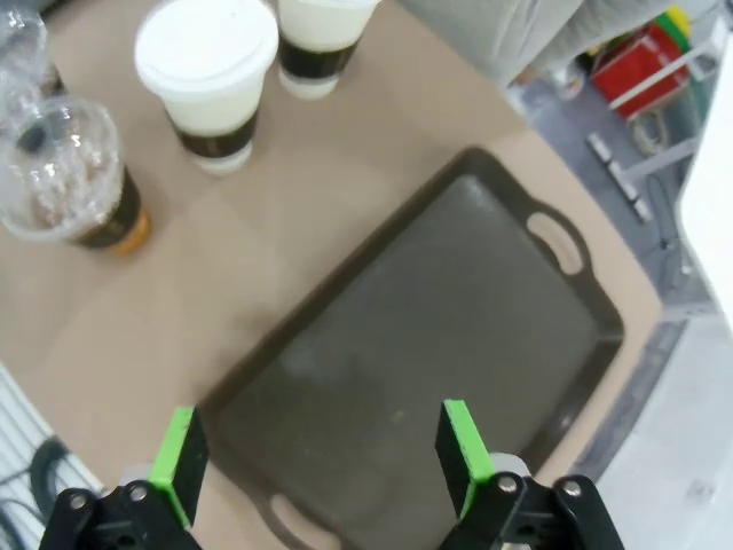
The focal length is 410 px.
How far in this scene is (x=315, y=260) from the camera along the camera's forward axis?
0.364 meters

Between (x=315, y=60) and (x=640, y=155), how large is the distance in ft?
6.988

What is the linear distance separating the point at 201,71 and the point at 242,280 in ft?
0.624

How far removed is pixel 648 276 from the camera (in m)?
1.683

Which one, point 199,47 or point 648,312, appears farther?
point 648,312

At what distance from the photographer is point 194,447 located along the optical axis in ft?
0.369

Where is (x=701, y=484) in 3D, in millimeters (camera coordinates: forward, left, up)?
(1012, -1204, -713)

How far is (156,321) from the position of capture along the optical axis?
324 millimetres

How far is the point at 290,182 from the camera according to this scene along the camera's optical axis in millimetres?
368

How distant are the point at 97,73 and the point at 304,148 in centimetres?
24.6

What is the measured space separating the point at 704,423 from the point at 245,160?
1.818 metres

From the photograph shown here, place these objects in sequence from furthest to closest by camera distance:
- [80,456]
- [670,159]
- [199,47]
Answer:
[670,159] → [80,456] → [199,47]

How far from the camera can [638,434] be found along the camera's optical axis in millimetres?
1481

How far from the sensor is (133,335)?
0.317m

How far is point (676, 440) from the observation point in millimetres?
1273

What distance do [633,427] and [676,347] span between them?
51.1cm

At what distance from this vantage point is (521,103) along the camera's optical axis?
1572mm

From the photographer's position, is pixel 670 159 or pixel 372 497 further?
pixel 670 159

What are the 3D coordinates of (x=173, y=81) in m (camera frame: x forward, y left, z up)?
(0.195, 0.108, 0.114)

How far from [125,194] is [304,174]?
0.561 ft

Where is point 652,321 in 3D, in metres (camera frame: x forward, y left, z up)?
(0.466, -0.384, -0.048)

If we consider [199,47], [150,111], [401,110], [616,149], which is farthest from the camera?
[616,149]

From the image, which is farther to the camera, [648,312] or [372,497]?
[648,312]
